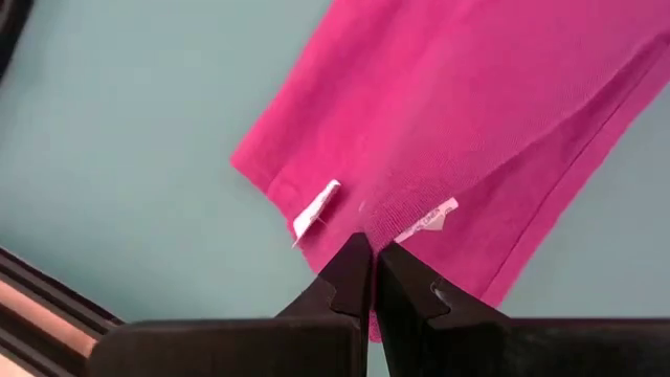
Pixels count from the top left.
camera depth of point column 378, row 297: 4 inches
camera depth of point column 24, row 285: 11 inches
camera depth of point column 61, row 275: 12 inches
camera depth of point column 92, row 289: 11 inches
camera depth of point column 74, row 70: 12 inches
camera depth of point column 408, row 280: 3 inches
